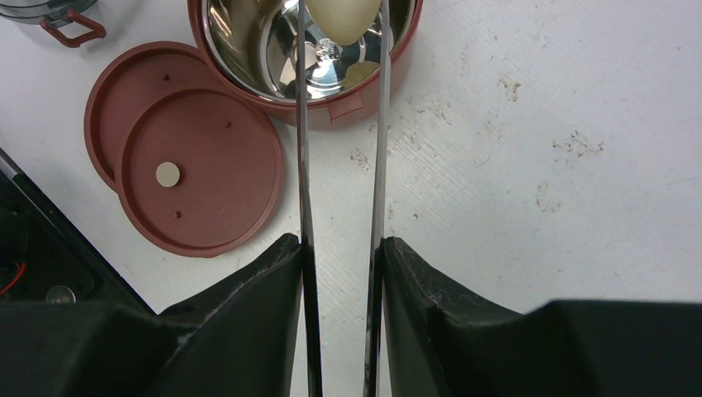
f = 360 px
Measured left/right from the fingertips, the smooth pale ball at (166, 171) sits 14.9cm to the left.
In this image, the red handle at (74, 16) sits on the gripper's left.
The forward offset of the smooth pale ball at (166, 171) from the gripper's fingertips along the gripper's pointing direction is 12.8cm.
